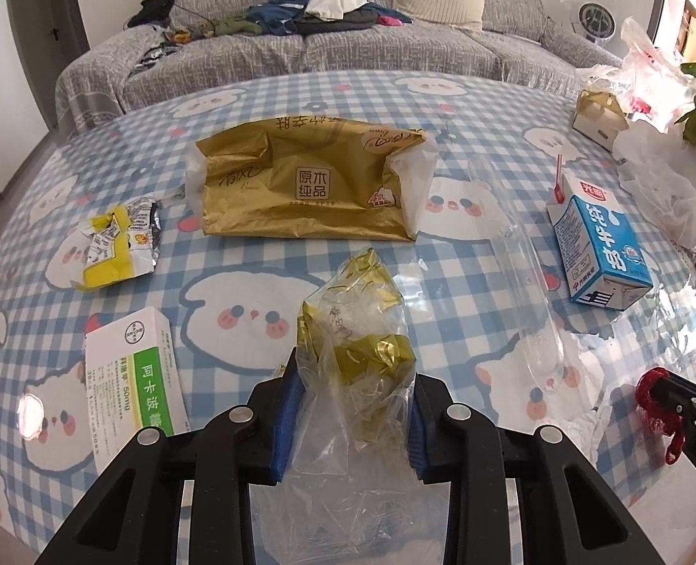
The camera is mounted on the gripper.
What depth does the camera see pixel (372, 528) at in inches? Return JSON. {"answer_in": 4.7}
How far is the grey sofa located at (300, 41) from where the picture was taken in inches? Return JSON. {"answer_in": 29.5}
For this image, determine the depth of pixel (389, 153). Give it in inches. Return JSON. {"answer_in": 7.1}
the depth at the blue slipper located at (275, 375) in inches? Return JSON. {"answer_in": null}
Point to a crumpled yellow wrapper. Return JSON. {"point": [118, 244]}
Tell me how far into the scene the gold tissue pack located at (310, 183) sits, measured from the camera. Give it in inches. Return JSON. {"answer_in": 8.2}
